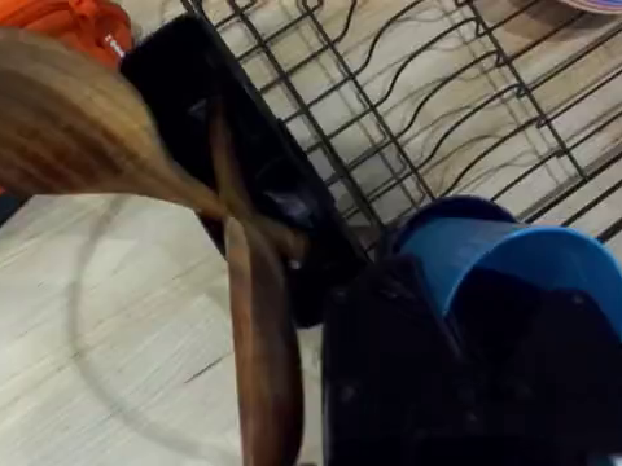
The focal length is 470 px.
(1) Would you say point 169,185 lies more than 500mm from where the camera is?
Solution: no
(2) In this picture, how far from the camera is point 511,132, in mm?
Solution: Looks like 372mm.
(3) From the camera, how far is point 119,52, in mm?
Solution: It's 308mm away.
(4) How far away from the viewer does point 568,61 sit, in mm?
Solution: Looks like 380mm.
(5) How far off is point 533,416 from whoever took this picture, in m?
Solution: It's roughly 0.105m from the lens.
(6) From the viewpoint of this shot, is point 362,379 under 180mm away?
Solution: yes
